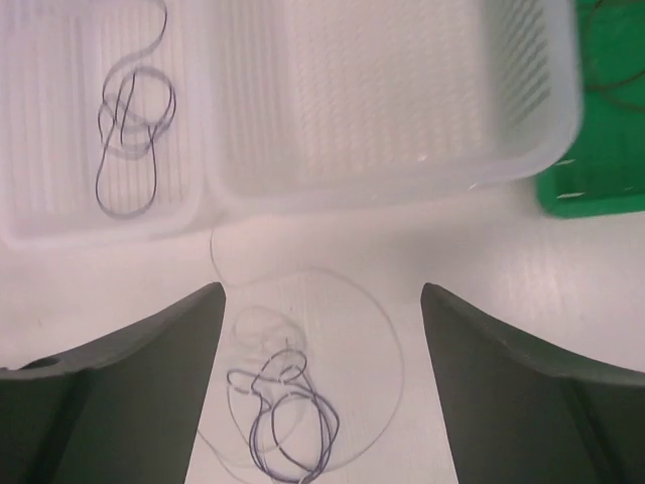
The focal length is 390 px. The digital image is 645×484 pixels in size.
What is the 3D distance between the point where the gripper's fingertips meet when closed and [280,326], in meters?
0.275

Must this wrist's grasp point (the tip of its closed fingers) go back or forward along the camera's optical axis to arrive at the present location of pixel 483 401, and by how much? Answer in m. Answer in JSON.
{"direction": "back", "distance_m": 0.057}

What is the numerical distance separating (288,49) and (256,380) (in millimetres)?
351

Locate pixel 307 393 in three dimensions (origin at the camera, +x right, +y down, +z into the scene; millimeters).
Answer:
(-16, 149, 400)

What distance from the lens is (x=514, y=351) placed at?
8.3cm

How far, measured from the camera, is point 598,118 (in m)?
0.317

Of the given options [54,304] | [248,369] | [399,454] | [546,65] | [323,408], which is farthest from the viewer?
[54,304]

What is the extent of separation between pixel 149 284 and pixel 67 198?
14.2 centimetres

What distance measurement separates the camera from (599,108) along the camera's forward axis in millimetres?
317

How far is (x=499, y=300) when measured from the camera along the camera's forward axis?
340 millimetres

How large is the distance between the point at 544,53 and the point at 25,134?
0.512 metres

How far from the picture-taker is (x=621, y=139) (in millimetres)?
311

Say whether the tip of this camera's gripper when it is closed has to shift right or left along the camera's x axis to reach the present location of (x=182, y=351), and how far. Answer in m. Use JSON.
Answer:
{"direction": "left", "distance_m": 0.037}

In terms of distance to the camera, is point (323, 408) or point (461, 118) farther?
point (323, 408)

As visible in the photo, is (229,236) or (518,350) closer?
(518,350)

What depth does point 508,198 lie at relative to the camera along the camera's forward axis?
0.340 meters

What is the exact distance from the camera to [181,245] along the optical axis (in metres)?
0.459

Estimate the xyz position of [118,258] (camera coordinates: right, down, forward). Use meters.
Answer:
(-0.259, 0.014, 0.493)

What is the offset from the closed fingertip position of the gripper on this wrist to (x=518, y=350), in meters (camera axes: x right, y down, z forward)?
(0.043, 0.005, -0.065)

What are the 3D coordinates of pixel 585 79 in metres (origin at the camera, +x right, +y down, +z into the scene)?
(0.215, -0.138, 0.320)

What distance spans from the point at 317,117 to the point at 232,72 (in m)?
0.094

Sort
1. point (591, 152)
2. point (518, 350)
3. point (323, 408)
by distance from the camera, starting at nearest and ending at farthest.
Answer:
point (518, 350)
point (591, 152)
point (323, 408)

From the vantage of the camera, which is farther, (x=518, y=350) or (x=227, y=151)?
(x=227, y=151)

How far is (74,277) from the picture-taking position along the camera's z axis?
0.519 meters

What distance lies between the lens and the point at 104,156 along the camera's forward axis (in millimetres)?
494

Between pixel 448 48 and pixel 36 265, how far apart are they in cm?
58.7

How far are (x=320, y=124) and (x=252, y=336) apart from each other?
23.4cm
